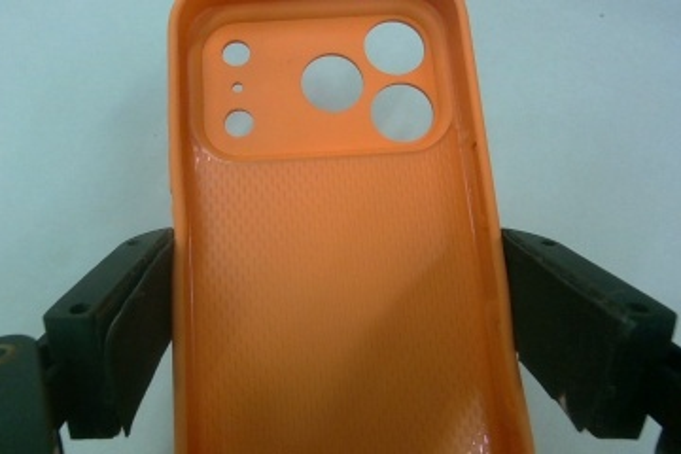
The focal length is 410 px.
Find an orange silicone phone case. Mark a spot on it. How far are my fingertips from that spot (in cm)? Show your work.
Where the fingertips would meet: at (330, 254), depth ≈ 11.4 cm
Orange silicone phone case: at (343, 343), depth ≈ 8.8 cm
Ahead = object depth − fingertip depth = 8.8 − 11.4 = -2.6 cm
Right of the fingertips ≈ 0.1 cm
Down from the fingertips ≈ 1.8 cm
Total distance = √(ahead² + right² + down²) = √((-2.6)² + 0.1² + 1.8²) = 3.2 cm
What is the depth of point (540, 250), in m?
0.078
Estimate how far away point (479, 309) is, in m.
0.090
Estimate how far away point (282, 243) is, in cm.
9.2
